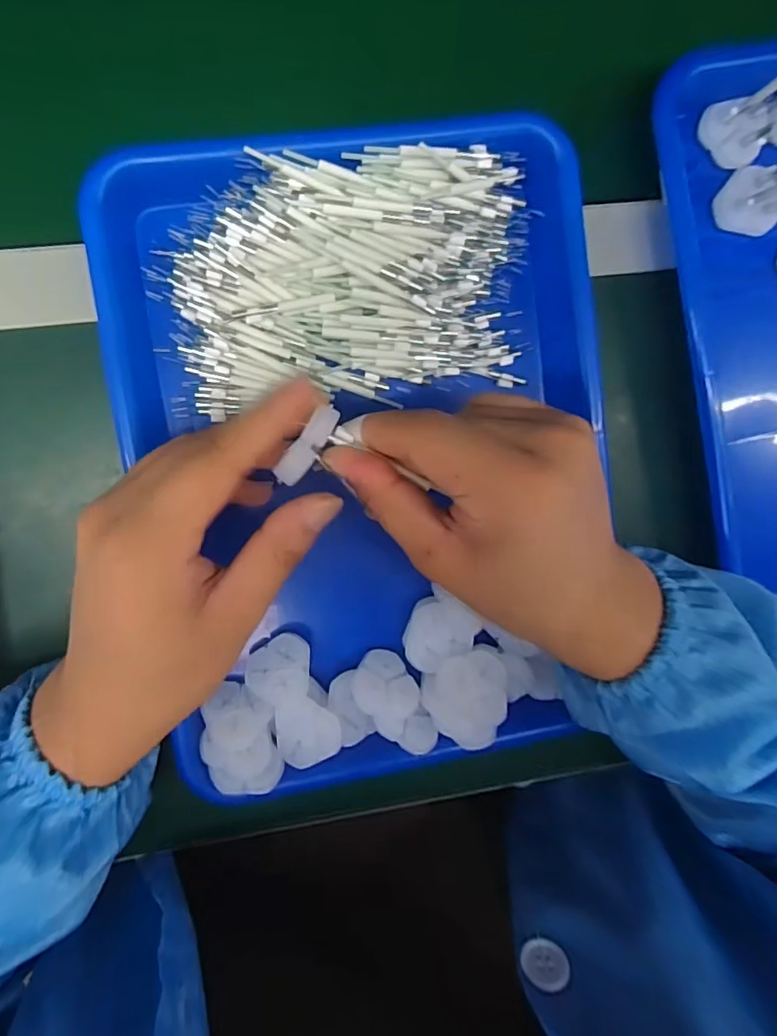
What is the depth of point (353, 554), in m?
0.264
